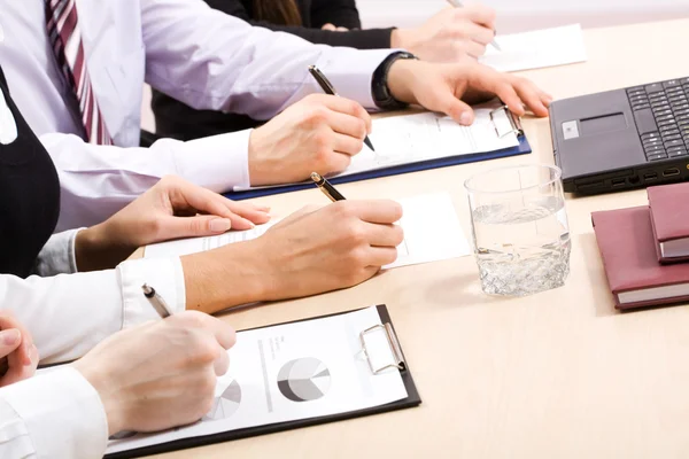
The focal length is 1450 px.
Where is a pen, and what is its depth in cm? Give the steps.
Position in the image: (330, 91)
Opposite edges: (310, 65), (374, 150)
Span in the image = √((374 − 310)² + (150 − 65)²) = 106 px
True span ≈ 10.9 cm
Distance from the camera = focal length × true span / span in the image = 1450 × 10.9 / 106 = 149.1 cm
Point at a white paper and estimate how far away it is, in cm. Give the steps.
Position in the image: (415, 223)
Opposite edges: (146, 248), (461, 227)
Span in the image = √((461 − 146)² + (248 − 227)²) = 316 px
True span ≈ 27.2 cm
Distance from the camera = focal length × true span / span in the image = 1450 × 27.2 / 316 = 124.8 cm
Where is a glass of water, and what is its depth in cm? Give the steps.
Position in the image: (519, 228)
Opposite edges: (513, 166), (526, 294)
Span in the image = √((526 − 513)² + (294 − 166)²) = 129 px
True span ≈ 9.9 cm
Distance from the camera = focal length × true span / span in the image = 1450 × 9.9 / 129 = 111.3 cm
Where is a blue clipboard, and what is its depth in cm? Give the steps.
Position in the image: (391, 171)
Opposite edges: (227, 196), (531, 148)
Span in the image = √((531 − 227)² + (196 − 148)²) = 308 px
True span ≈ 29.1 cm
Distance from the camera = focal length × true span / span in the image = 1450 × 29.1 / 308 = 137.0 cm
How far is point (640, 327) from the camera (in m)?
1.06
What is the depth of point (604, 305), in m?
1.09
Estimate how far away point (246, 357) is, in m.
1.10
